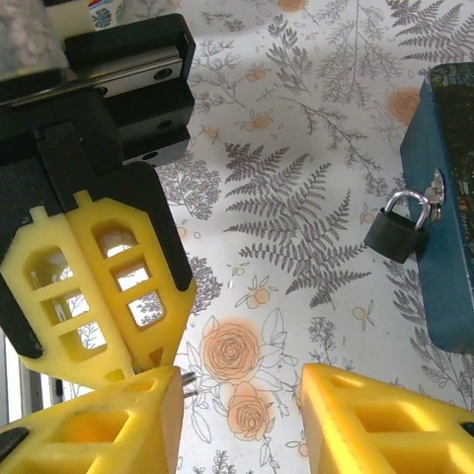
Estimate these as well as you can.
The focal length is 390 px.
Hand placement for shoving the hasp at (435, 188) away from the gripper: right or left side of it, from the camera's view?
Left
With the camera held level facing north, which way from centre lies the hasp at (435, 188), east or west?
East
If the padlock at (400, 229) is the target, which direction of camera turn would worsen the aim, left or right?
Left
